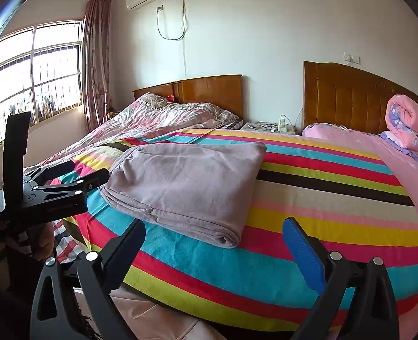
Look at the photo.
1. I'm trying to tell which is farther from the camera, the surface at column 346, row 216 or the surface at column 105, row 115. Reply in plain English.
The farther one is the surface at column 105, row 115.
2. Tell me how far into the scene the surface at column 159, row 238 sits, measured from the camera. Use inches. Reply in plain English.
That's 9.3 inches.
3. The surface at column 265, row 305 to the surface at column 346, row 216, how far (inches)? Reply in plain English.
Best guess: 8.1 inches.
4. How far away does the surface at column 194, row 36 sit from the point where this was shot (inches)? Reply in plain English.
Looks like 58.2 inches.
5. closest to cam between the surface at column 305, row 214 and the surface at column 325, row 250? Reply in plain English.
the surface at column 325, row 250
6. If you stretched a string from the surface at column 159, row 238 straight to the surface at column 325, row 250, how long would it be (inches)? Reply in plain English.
8.8 inches or so.
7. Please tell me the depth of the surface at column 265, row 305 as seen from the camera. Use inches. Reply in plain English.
Somewhere near 5.3 inches.
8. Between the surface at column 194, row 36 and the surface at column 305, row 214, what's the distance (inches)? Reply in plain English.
About 79.3 inches apart.
